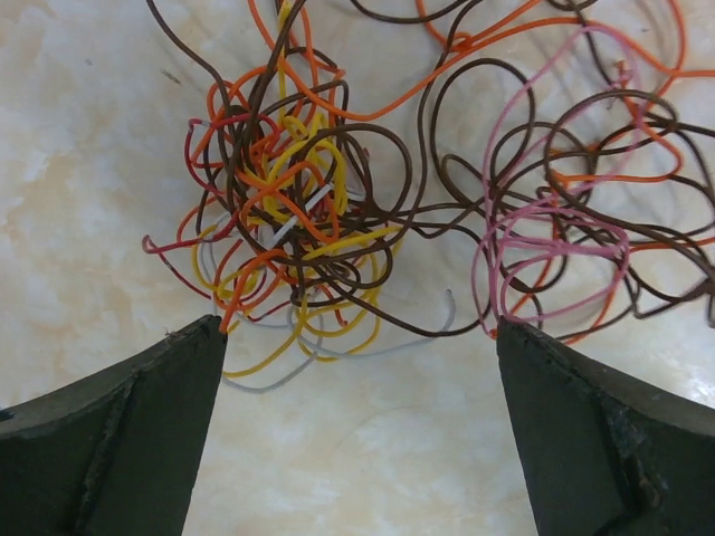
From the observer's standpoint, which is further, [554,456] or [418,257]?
[418,257]

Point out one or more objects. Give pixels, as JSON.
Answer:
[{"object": "cables", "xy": [348, 223]}]

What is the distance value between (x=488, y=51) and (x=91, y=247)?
0.614 ft

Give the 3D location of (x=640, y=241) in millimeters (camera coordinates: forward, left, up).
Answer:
(182, -108, 10)

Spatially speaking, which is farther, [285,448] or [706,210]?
[285,448]

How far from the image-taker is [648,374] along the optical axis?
20.3 cm

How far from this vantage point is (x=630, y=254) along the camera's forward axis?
185 millimetres

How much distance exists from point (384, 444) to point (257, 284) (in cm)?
10.4

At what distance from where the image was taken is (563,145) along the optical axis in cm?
17.4

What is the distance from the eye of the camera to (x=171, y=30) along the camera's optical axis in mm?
178

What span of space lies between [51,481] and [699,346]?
0.732 ft

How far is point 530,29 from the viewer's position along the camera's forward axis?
0.161 m

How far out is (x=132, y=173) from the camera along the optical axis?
0.665 feet

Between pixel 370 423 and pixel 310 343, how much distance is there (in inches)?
2.03

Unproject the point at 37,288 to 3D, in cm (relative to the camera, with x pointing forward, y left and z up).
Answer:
(23.3, 15.6, -1.0)

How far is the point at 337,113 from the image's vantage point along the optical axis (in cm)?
17.2

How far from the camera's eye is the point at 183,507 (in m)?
0.116

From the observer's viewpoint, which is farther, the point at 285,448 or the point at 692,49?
the point at 285,448
